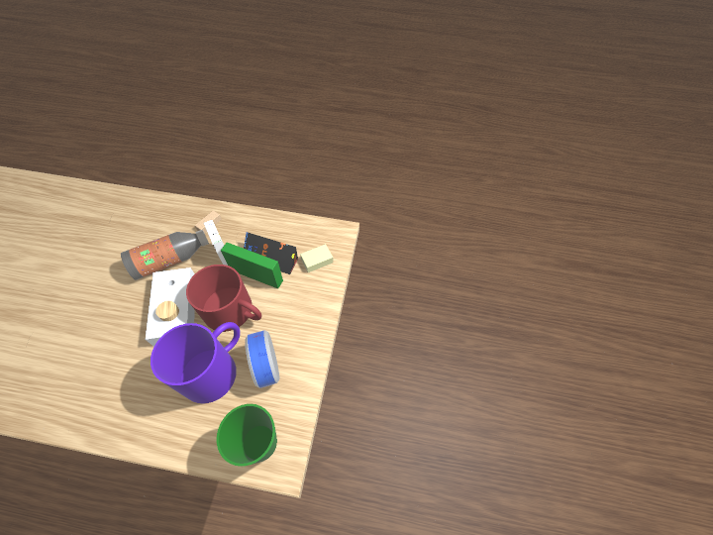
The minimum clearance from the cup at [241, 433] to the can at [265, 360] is 4.0 cm.
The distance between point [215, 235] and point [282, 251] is 12.3 cm.
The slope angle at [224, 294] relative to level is 2°.
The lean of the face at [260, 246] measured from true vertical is 43°.
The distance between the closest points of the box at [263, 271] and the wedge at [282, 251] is 1.1 cm.
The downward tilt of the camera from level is 58°.
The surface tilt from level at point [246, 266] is 90°.
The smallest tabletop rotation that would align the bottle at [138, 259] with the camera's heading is 58°.
